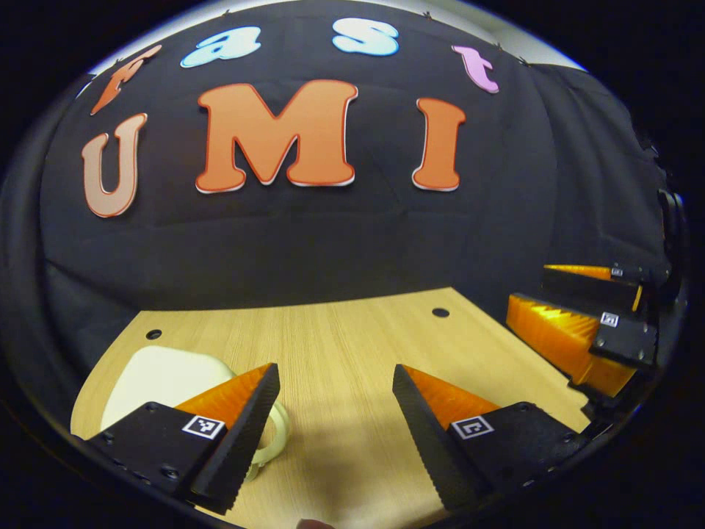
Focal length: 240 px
<question>i need the depth for the spot at [136, 296]
Reply in plain English.</question>
<answer>About 51.8 centimeters from the camera.</answer>
<question>depth check: the spot at [147, 300] vs the spot at [187, 206], which is farther
Reply in plain English.</question>
<answer>I think the spot at [147, 300].</answer>
<question>distance the spot at [140, 256] and the spot at [325, 415]
Reply in plain English.</question>
<answer>Approximately 67.1 centimeters.</answer>
